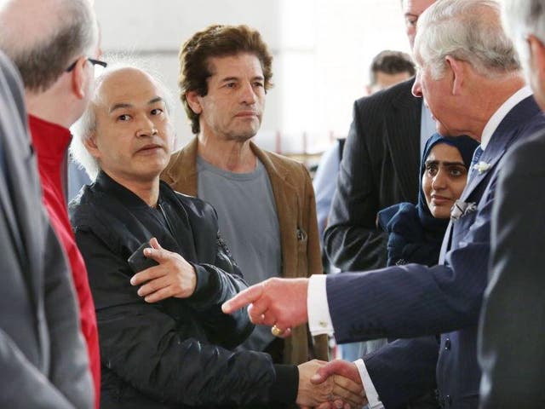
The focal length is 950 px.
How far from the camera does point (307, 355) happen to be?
325 centimetres

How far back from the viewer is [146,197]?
8.47 feet

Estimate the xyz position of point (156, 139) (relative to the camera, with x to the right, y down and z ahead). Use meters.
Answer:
(-0.32, -0.18, 2.62)

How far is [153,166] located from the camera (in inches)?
101

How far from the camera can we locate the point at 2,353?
4.47 ft

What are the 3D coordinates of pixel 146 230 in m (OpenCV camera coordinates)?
(-0.32, 0.07, 2.46)

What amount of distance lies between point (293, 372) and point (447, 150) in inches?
31.9

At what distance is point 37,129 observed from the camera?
1800 millimetres

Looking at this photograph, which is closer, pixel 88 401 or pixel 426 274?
pixel 88 401

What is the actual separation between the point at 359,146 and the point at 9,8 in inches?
67.7

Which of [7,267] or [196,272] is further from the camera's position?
[196,272]

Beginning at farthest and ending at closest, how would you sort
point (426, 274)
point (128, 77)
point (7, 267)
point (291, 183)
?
point (291, 183) → point (128, 77) → point (426, 274) → point (7, 267)

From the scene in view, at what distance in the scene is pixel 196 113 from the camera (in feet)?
11.8

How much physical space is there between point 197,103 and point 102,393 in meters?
1.49

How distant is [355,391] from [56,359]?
1.32 metres

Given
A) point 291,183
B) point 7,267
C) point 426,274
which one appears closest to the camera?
point 7,267

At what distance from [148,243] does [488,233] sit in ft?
2.75

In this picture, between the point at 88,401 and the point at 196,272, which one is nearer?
the point at 88,401

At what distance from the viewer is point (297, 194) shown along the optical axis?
3439mm

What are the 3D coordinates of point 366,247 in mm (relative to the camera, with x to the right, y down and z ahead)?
(314, 144, 3172)

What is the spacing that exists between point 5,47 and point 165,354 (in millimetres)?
900

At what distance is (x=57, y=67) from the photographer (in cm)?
179

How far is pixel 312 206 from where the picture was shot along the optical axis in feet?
11.6
